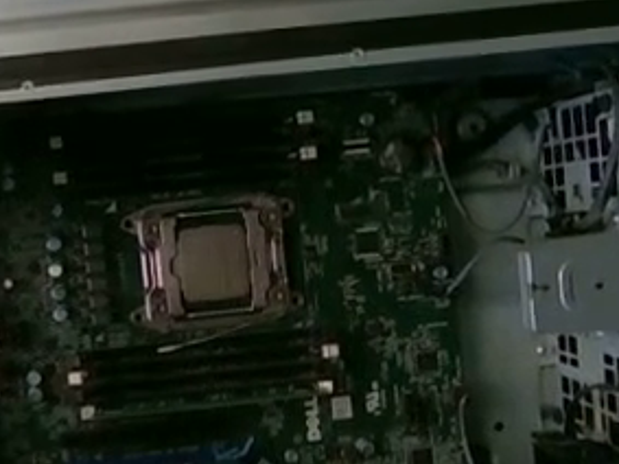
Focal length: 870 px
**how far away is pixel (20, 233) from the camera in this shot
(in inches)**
19.2 in

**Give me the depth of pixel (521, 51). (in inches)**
15.2 in

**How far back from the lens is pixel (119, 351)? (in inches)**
19.5 in

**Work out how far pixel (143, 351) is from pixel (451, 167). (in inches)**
8.7 in

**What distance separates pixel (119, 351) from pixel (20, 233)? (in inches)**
3.5 in

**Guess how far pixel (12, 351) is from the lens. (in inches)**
19.1 in

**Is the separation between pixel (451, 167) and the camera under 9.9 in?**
nope

